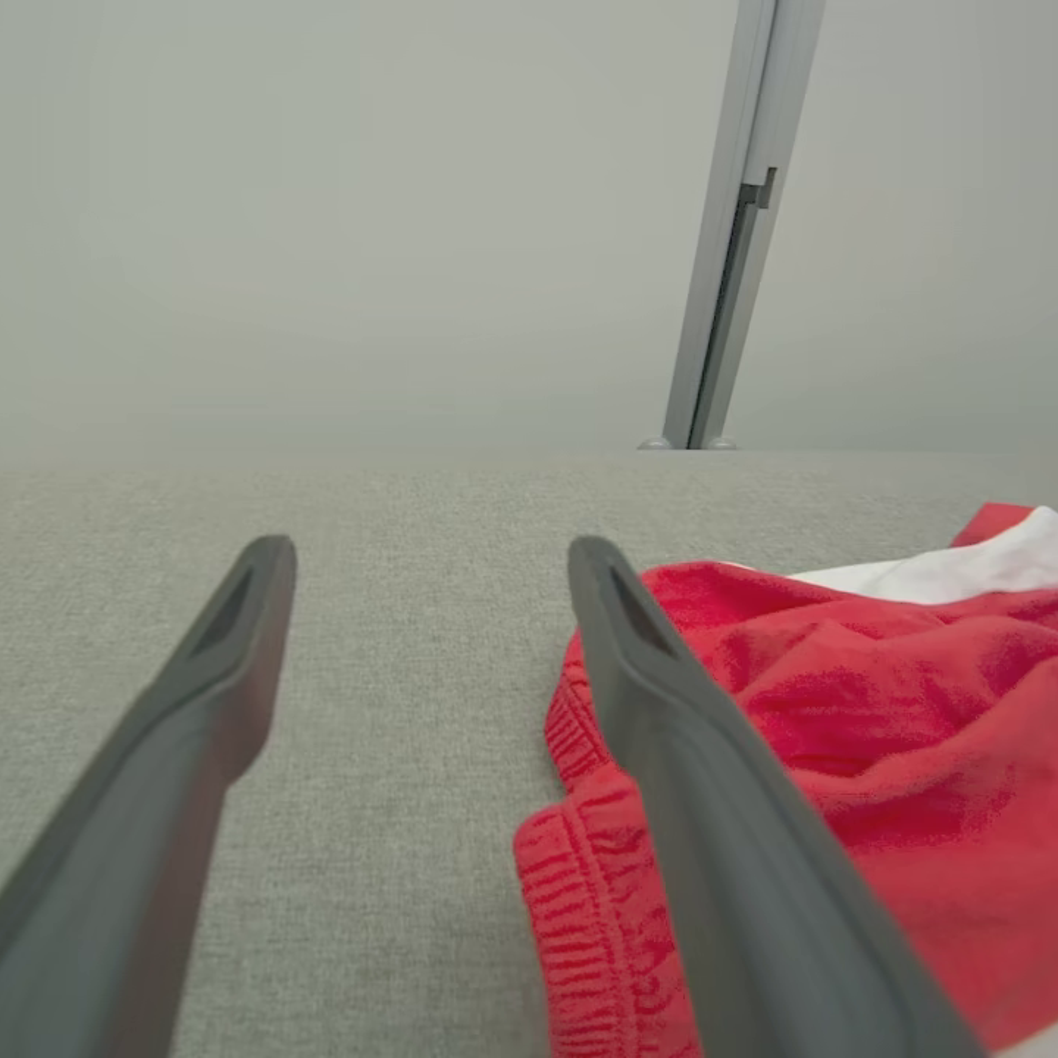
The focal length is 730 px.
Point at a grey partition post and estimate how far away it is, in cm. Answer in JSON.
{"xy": [731, 244], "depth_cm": 67.8}
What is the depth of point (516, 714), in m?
0.25
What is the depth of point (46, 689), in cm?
26.2
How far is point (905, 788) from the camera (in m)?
0.15
